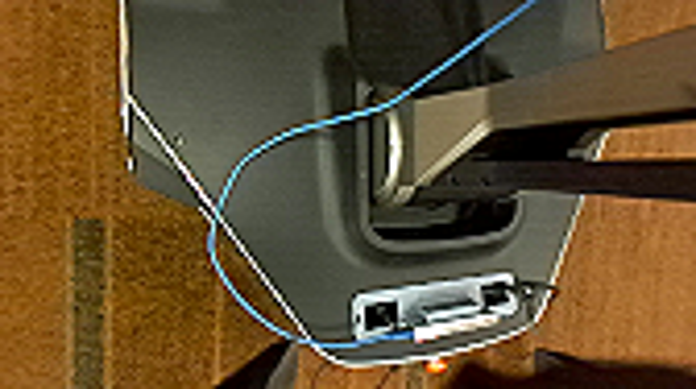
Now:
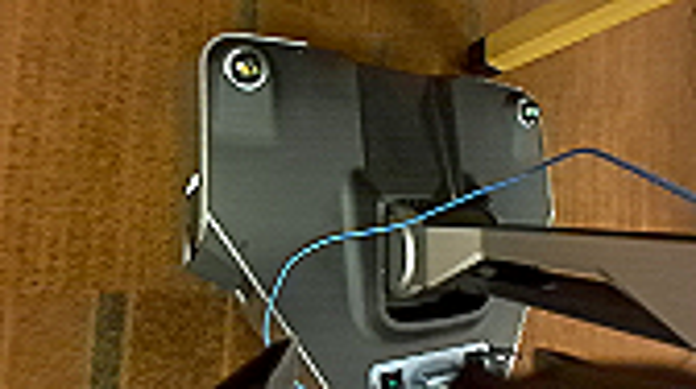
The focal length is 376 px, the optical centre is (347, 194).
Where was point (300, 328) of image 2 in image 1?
[257, 248]
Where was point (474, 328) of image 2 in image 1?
[497, 254]
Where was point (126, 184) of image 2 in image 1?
[91, 97]
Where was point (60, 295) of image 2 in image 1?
[30, 220]
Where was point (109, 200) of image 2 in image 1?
[75, 116]
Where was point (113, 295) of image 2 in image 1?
[89, 221]
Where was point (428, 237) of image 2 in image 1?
[416, 112]
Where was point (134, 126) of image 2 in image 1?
[94, 29]
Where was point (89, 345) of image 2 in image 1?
[68, 274]
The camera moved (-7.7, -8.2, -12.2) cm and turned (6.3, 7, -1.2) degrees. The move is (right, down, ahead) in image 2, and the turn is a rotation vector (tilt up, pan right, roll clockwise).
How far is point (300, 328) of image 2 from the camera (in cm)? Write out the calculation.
In image 1: (257, 248)
Lens distortion: small
Without the rotation = (257, 248) rotated by (-6.3, -7, 1.2) degrees = (202, 292)
Shift in x = 202 - 300 = -98 px
Pixels from centre = 202 - 347 = -145 px
Depth = (focal length · move right - pixels from centre · move ahead) / shift = (376 · (-7.7) - (-145) · (-12.2)) / (-98) = (-2895.2 - 1769) / (-98) = -4664.2 / (-98) = 47.6 cm
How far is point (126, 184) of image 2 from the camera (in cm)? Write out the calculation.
In image 1: (91, 97)
Lens distortion: small
Without the rotation = (91, 97) rotated by (-6.3, -7, 1.2) degrees = (27, 127)
Shift in x = 27 - 126 = -99 px
Pixels from centre = 27 - 347 = -320 px
Depth = (focal length · move right - pixels from centre · move ahead) / shift = (376 · (-7.7) - (-320) · (-12.2)) / (-99) = (-2895.2 - 3904) / (-99) = -6799.2 / (-99) = 68.7 cm
